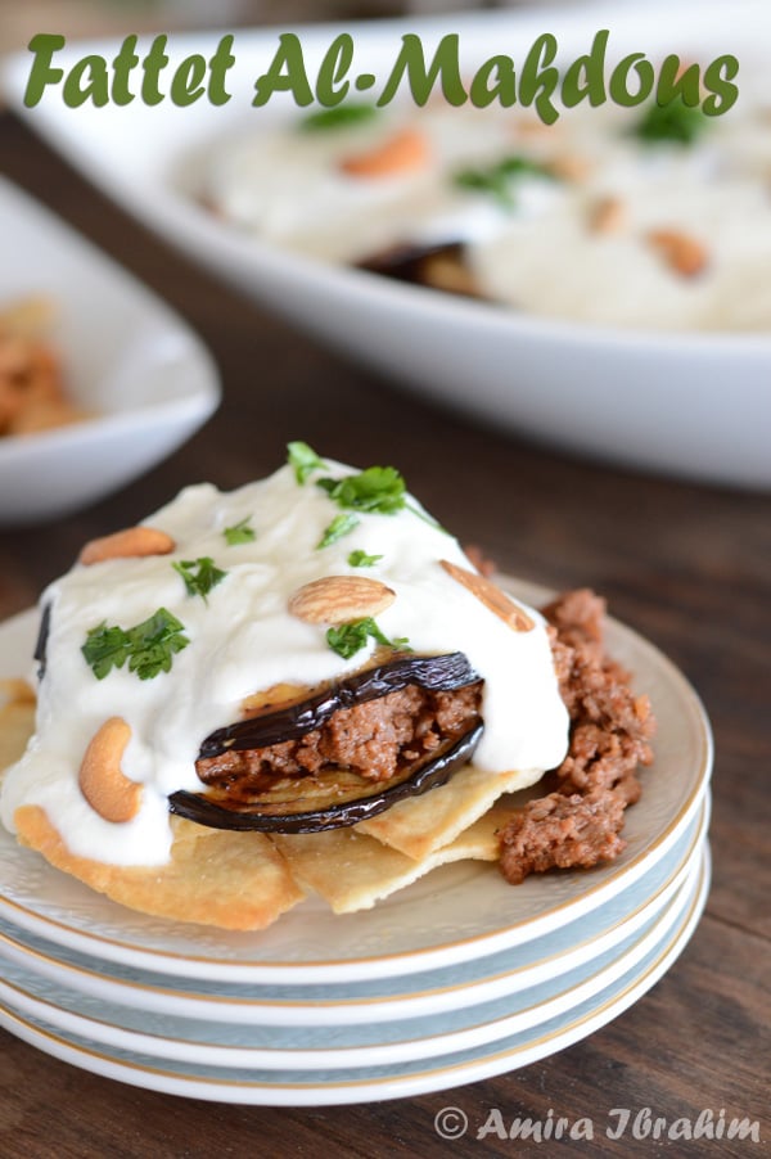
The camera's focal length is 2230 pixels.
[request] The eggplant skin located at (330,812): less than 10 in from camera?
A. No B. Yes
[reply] A.
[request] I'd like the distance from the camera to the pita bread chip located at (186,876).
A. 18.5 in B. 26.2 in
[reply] A.
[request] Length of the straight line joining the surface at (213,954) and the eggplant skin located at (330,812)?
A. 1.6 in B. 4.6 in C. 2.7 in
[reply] A.
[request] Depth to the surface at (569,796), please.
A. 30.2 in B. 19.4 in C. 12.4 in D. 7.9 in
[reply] B.
